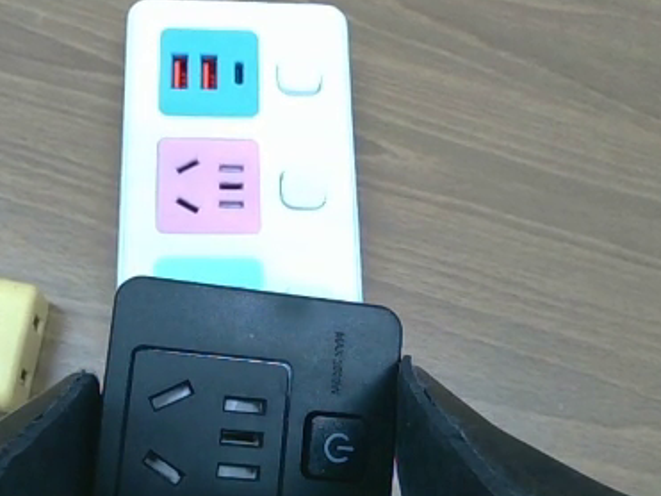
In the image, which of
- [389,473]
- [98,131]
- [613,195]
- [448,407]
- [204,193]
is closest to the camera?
[448,407]

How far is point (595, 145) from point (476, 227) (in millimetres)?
65

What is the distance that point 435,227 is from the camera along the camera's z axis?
0.891ft

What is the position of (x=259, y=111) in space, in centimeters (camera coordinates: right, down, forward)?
(-2.4, -4.6, 24.0)

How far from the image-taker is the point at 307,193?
23.3cm

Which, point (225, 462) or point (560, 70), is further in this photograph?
point (560, 70)

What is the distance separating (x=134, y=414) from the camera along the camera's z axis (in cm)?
12.7

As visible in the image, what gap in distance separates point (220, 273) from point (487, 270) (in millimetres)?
106

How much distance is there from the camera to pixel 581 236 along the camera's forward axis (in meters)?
0.281

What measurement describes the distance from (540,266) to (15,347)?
189mm

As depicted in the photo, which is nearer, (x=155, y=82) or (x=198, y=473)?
(x=198, y=473)

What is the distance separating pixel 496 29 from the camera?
306 millimetres

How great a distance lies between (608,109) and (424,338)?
12.8 cm

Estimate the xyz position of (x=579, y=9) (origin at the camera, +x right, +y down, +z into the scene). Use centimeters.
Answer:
(10.6, -10.1, 31.7)

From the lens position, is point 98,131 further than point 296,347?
Yes

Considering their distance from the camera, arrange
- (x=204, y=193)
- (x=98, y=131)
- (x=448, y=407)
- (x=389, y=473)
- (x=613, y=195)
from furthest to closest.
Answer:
(x=613, y=195), (x=98, y=131), (x=204, y=193), (x=389, y=473), (x=448, y=407)

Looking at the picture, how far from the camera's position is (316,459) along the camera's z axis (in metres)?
0.133

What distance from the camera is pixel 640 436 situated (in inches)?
10.20

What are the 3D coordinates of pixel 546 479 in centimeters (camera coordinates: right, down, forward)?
(2.7, 2.9, 8.8)

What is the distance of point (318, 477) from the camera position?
132 millimetres

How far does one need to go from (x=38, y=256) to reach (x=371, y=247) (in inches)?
4.73

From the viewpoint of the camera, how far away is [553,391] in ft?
0.849

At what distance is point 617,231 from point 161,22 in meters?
0.189
